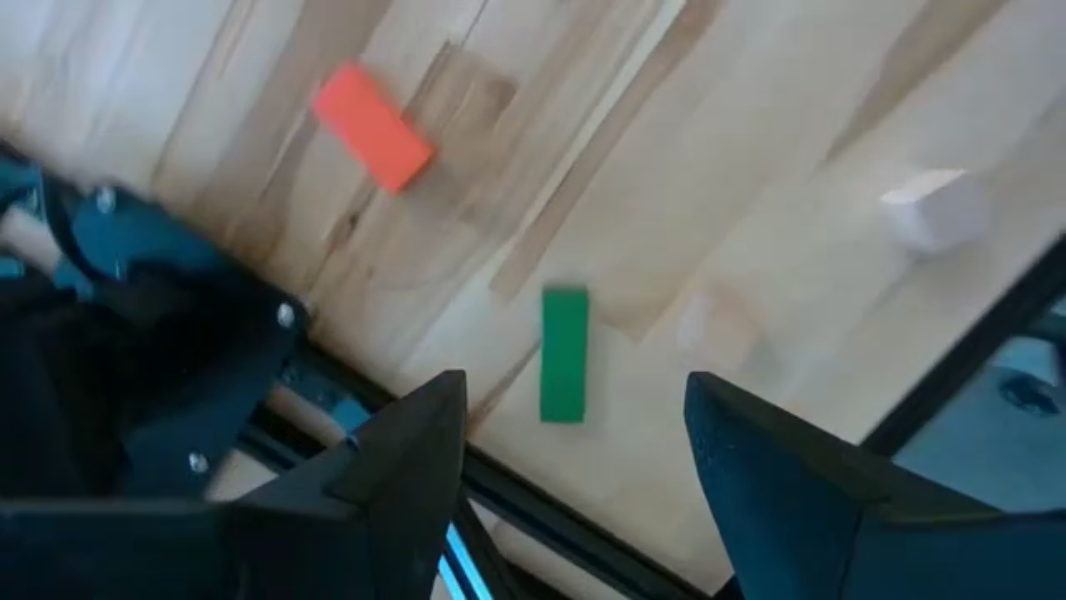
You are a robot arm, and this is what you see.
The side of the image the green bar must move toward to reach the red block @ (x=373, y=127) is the left.
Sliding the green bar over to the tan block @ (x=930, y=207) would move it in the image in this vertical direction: up.
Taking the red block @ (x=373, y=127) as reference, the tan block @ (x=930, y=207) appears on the right side in the photo.
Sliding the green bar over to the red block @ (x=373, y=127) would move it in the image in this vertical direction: up.
